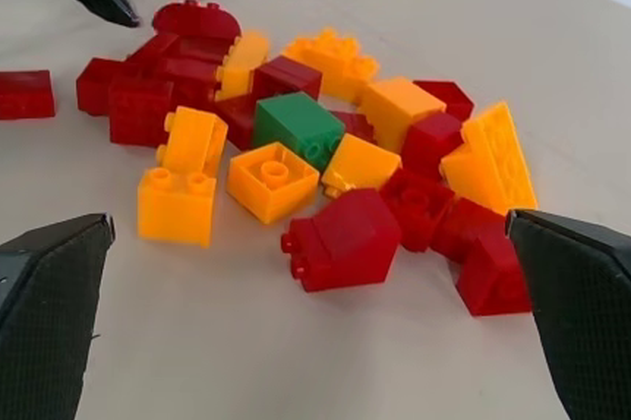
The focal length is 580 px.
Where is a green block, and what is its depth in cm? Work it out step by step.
Pixel: (296, 122)
Edges: (256, 112), (339, 141)
Size in pixels = sqrt((339 - 256)^2 + (141 - 112)^2) = 88 px
Actual size ≈ 4.5 cm
Distance from the camera = focal length * actual size / size in pixels = 580 * 4.5 / 88 = 29.7 cm
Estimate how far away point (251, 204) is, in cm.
26.7
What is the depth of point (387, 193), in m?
0.271
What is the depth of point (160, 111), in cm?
29.2
